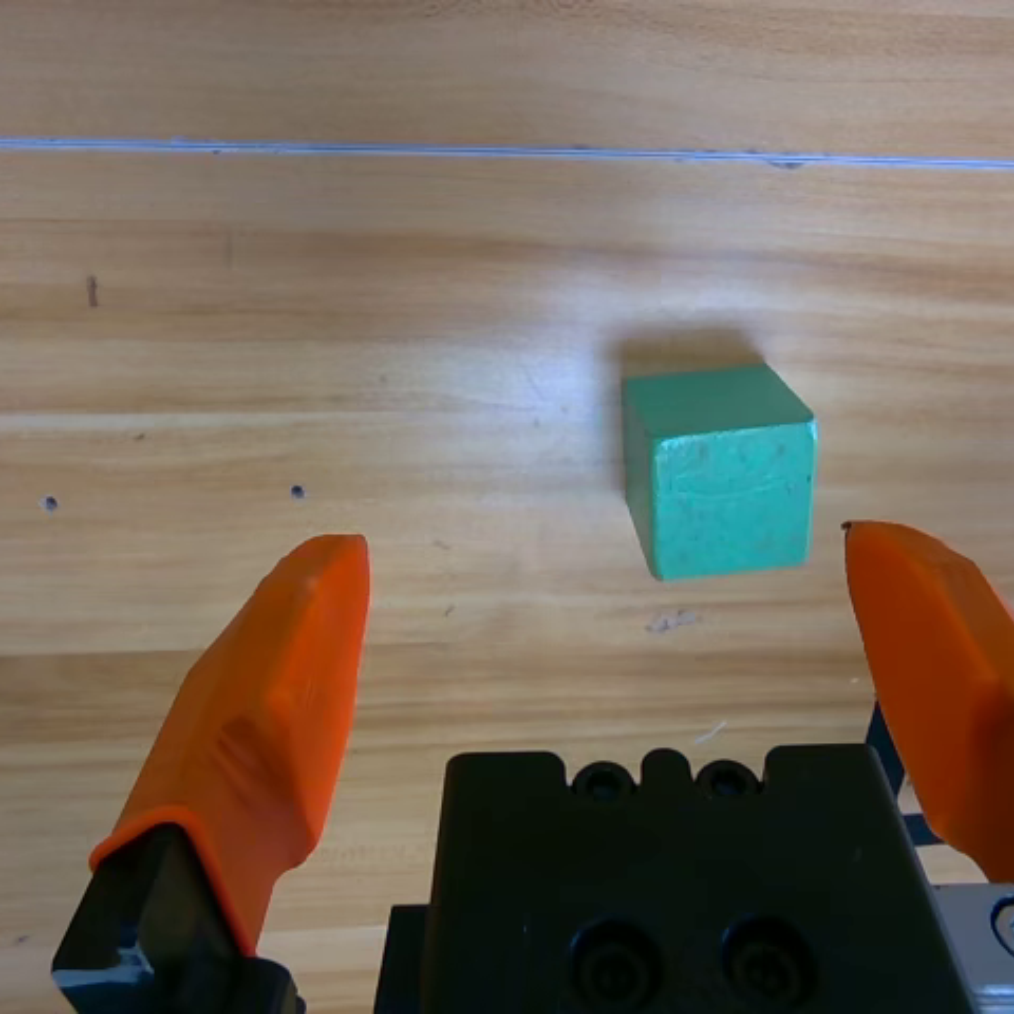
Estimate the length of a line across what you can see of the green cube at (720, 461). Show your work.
True size ≈ 5.6 cm
Endpoints: (711, 367), (732, 573)
Size in the image = sqrt((732 - 711)^2 + (573 - 367)^2) = 207 px
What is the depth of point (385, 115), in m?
0.190
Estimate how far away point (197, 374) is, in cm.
21.6
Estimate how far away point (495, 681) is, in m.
0.273
